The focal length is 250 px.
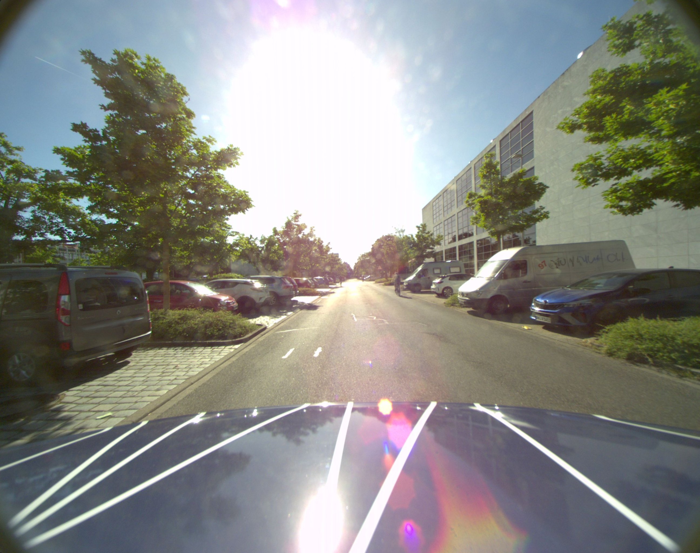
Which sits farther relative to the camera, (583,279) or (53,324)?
(583,279)

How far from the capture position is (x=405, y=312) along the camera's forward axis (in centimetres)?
995

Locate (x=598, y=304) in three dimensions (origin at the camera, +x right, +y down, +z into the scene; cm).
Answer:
(546, 55, 543)

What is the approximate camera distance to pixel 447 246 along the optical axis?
39933 millimetres

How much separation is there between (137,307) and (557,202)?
24.7m

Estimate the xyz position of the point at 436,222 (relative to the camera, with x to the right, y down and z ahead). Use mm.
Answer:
(15427, -10287, 44793)

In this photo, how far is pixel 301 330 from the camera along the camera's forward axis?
25.6 ft

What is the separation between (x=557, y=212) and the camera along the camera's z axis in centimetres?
1847

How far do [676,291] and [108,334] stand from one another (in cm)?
1170

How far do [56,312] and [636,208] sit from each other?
11176 mm

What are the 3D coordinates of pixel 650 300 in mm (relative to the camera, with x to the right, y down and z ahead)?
(6603, 478, 5430)

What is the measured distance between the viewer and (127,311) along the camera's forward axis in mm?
4653

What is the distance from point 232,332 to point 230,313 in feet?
8.75

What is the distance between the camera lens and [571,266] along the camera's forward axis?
337 inches

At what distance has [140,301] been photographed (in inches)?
198

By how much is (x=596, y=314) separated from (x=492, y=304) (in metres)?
3.38

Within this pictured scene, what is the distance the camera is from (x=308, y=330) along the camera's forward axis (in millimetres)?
7782

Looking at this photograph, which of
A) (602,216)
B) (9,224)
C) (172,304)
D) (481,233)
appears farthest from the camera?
(481,233)

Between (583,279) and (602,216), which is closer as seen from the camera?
(583,279)

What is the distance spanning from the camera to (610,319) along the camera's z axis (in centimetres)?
550

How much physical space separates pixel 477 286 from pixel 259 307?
28.9 feet

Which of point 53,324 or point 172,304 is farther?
point 172,304

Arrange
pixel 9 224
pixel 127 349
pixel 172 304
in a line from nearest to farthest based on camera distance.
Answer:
pixel 127 349
pixel 172 304
pixel 9 224
